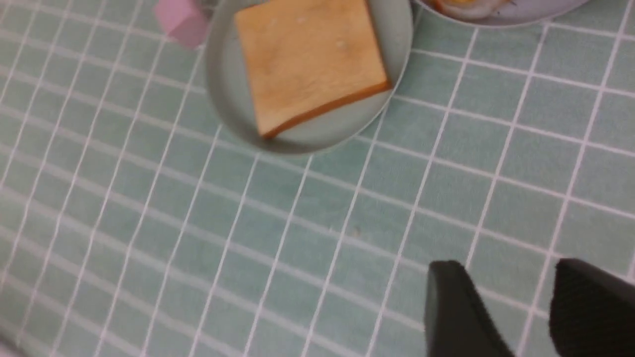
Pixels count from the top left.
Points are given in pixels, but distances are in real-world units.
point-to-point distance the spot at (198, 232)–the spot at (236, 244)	41 mm
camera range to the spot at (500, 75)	341 mm
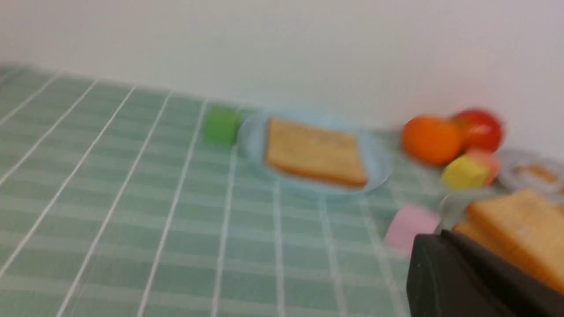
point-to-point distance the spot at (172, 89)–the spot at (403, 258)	380 mm
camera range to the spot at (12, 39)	512 mm
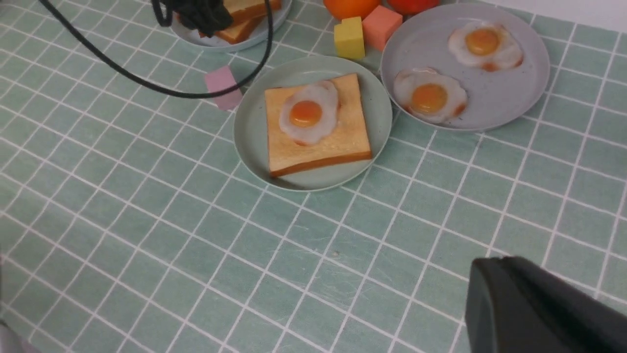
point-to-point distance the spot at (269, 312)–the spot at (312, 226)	97 mm
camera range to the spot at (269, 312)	441 mm
